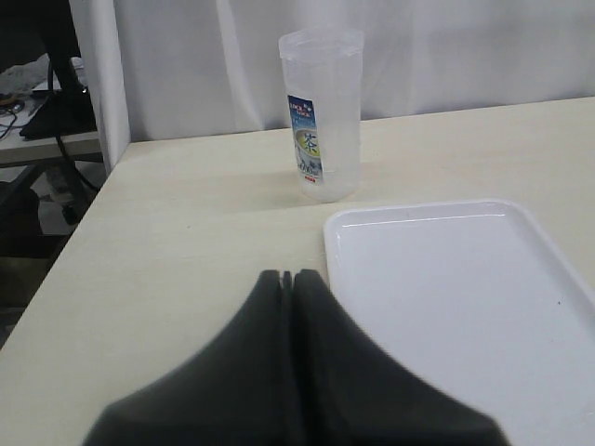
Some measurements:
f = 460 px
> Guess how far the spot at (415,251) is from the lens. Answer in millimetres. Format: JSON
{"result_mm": 421}
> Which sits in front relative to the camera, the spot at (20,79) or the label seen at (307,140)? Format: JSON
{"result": "label seen at (307,140)"}
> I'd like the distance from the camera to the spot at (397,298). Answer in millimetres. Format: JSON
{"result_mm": 373}
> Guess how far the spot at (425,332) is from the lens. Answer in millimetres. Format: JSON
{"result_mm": 343}
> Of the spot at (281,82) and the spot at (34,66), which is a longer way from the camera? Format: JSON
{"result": "spot at (34,66)"}
